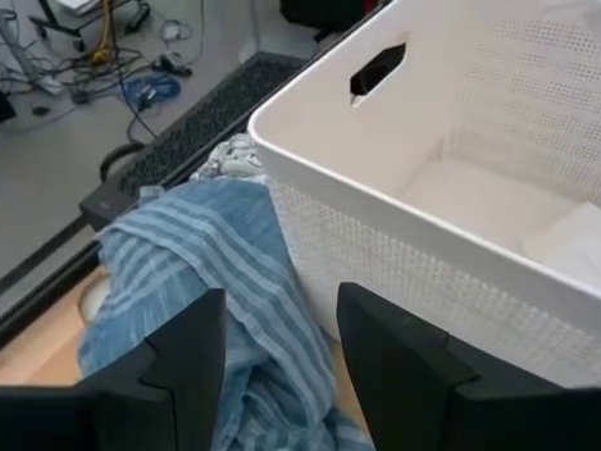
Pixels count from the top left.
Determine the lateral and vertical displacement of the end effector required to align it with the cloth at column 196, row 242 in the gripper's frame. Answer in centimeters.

4.4 left, then 5.5 down

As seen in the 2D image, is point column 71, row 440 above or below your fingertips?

below

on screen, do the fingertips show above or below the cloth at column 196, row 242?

below

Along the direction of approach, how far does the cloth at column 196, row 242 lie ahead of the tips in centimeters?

18.9

